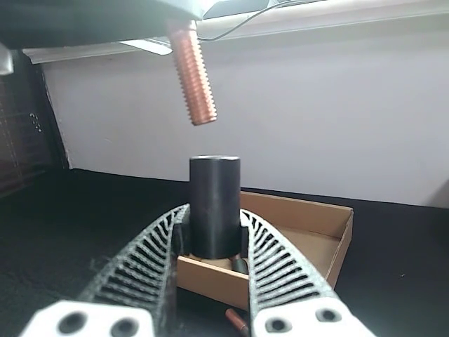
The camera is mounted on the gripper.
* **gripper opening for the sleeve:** 19 mm.
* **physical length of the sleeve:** 38 mm.
